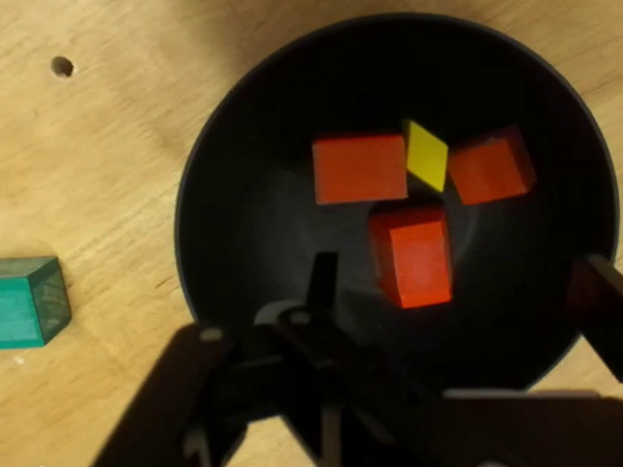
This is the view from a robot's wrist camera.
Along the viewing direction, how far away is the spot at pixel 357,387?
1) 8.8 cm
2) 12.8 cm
1) 8.8 cm
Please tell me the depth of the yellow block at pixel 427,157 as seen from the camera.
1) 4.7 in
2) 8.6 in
2) 8.6 in
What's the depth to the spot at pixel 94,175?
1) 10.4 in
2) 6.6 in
1) 10.4 in
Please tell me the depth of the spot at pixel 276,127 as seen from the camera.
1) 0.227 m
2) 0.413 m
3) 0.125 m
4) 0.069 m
1) 0.227 m
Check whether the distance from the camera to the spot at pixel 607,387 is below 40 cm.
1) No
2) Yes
2) Yes
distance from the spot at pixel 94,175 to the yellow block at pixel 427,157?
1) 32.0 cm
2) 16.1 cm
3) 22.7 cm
2) 16.1 cm
